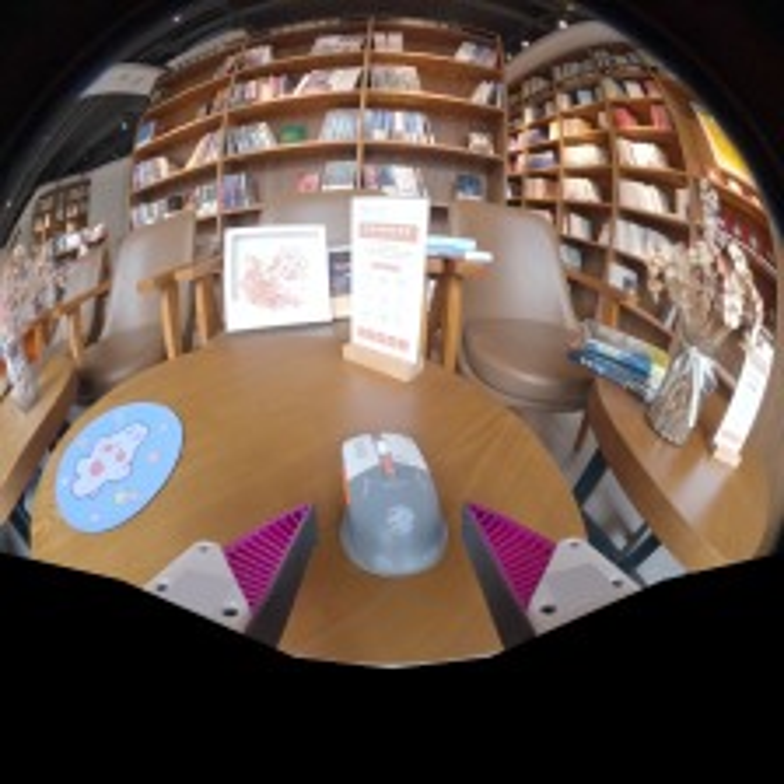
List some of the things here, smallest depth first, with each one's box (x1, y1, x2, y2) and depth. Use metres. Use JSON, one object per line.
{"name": "gray computer mouse", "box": [340, 434, 448, 578], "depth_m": 0.169}
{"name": "white sign with wooden base", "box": [343, 196, 430, 382], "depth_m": 0.315}
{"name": "book", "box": [574, 318, 668, 388], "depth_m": 0.393}
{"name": "book", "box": [567, 346, 654, 402], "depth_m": 0.437}
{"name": "white framed picture", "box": [224, 224, 332, 332], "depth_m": 0.740}
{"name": "book", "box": [329, 245, 350, 318], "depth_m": 0.832}
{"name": "brown leather chair", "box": [178, 189, 382, 346], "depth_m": 0.832}
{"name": "brown leather chair", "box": [448, 200, 595, 413], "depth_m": 0.912}
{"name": "book", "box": [298, 172, 322, 192], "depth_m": 1.568}
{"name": "book", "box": [455, 175, 483, 200], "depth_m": 1.572}
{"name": "book", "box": [609, 262, 637, 294], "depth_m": 1.652}

